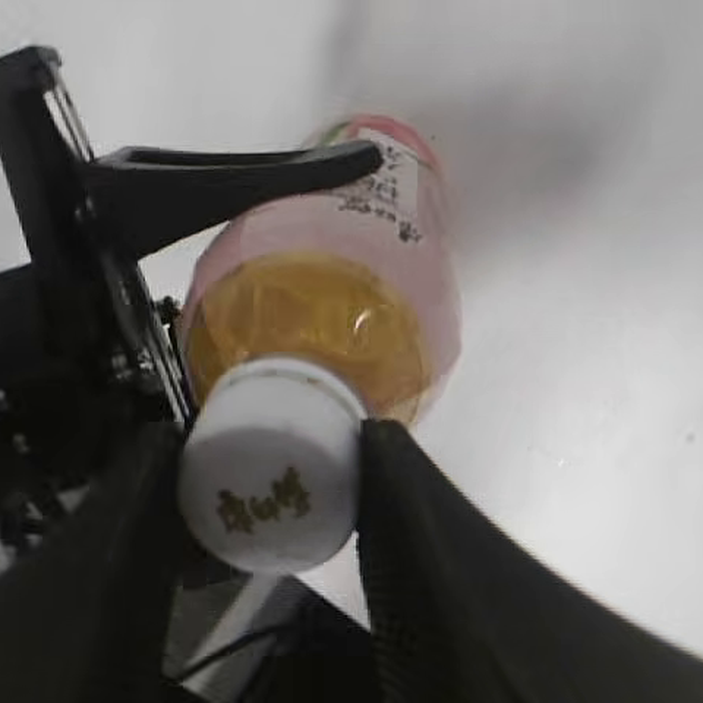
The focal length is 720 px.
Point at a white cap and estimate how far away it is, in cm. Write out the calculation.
Pixel: (270, 489)
Edge pixels: (260, 571), (282, 357)
Apparent size = √((282 − 260)² + (571 − 357)²) = 215 px
Real size ≈ 3.6 cm
Depth = focal length × real size ÷ apparent size = 720 × 3.6 ÷ 215 = 12.1 cm
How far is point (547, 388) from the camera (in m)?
0.293
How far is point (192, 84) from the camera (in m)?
0.371
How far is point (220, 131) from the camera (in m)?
0.366
